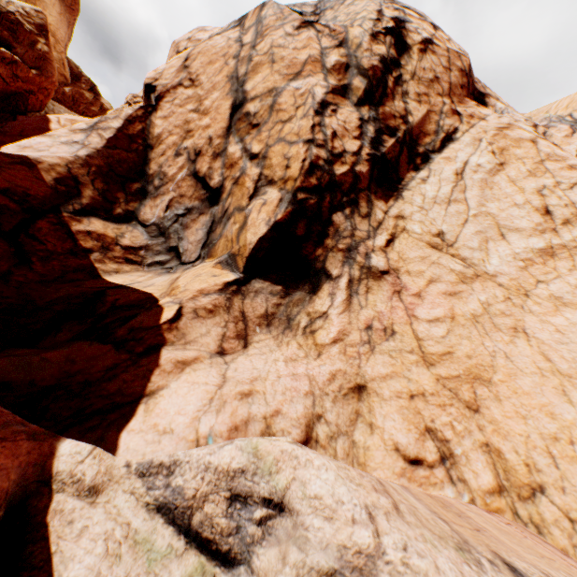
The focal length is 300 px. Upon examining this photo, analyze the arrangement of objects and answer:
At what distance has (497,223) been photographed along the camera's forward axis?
480 inches

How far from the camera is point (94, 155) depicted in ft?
45.5

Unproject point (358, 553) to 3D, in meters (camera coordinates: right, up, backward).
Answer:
(0.88, -3.31, -3.76)

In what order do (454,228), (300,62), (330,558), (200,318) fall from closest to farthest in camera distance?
(330,558) → (200,318) → (454,228) → (300,62)

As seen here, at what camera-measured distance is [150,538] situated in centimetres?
456

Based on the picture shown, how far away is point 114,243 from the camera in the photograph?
1329 cm

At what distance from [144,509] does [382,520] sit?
3.63 meters

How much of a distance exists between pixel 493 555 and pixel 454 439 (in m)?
3.91

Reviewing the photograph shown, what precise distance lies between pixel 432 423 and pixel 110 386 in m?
8.11

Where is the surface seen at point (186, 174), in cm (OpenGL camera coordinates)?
(-498, 559, -1462)

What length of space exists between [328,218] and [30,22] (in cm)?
4284

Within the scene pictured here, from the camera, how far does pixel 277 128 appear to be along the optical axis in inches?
491

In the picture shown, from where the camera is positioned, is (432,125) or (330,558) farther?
(432,125)

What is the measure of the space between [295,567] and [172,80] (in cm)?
2056

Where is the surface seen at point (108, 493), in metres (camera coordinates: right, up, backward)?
(-2.84, -3.23, -4.78)

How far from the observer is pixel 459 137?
14.1 m

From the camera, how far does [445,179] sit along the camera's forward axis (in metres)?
13.1

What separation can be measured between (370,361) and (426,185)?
27.8ft

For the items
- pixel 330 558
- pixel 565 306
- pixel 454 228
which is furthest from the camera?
pixel 454 228

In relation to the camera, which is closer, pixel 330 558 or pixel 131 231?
pixel 330 558

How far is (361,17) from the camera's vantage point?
1412 centimetres

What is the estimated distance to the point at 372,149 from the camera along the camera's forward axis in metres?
12.5

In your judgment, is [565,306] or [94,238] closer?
[565,306]
